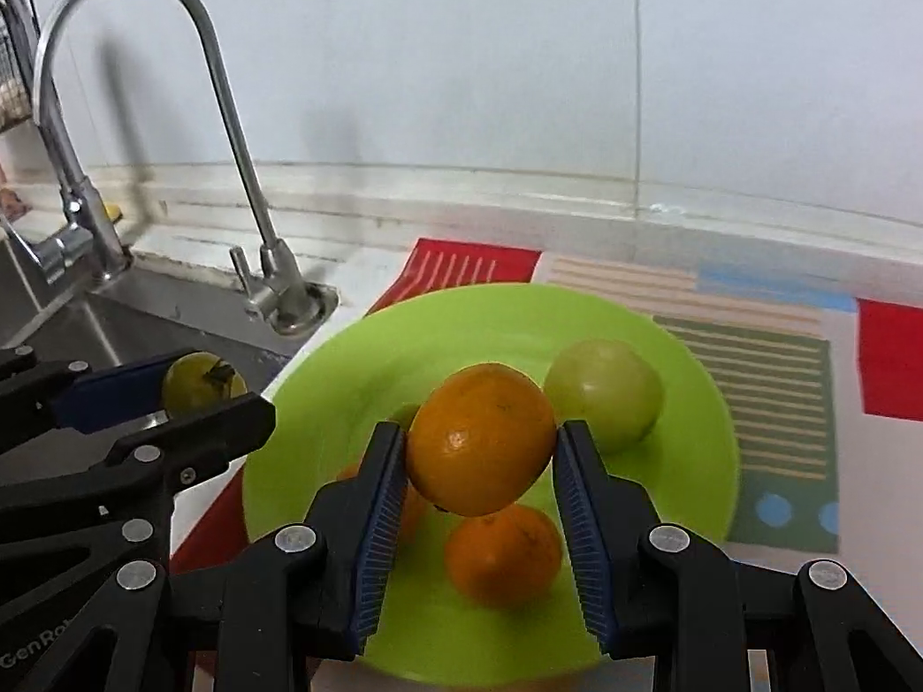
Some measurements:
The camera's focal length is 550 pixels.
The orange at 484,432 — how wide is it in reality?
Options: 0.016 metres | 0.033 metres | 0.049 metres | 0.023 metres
0.033 metres
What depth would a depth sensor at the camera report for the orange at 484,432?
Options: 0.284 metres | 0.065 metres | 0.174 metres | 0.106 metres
0.106 metres
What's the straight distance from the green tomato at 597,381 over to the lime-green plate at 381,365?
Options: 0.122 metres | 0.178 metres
0.122 metres
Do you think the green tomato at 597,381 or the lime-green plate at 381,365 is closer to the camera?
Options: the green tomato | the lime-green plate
the green tomato
